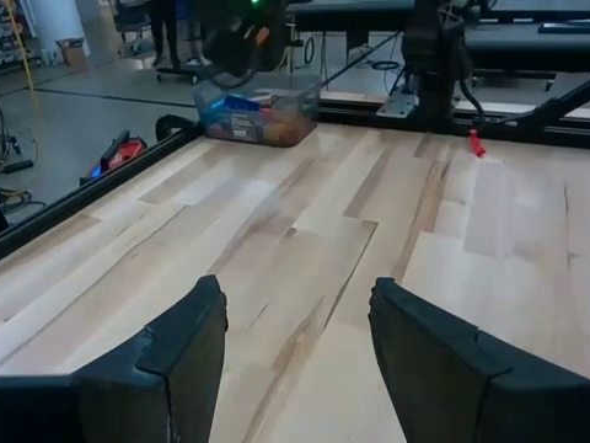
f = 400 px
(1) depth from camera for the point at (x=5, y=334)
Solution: 0.33 meters
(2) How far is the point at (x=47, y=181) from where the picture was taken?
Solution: 2.46 meters
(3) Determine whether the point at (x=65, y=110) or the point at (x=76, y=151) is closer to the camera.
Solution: the point at (x=76, y=151)
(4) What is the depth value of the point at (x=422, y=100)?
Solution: 0.65 meters
